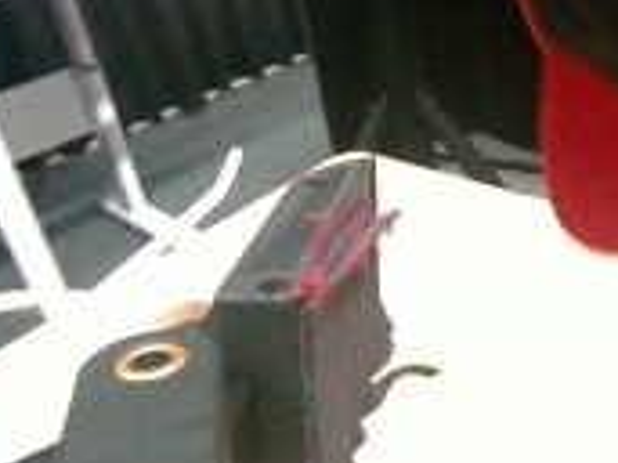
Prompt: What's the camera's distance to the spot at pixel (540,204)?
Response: 59.8 centimetres

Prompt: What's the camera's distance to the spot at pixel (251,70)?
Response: 268.1 centimetres

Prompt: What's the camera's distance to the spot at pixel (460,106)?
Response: 176.7 centimetres

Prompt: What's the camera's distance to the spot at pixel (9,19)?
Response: 203.4 centimetres

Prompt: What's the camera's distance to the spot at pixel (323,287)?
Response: 8.2 centimetres

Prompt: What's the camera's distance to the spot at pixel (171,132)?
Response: 248.8 centimetres

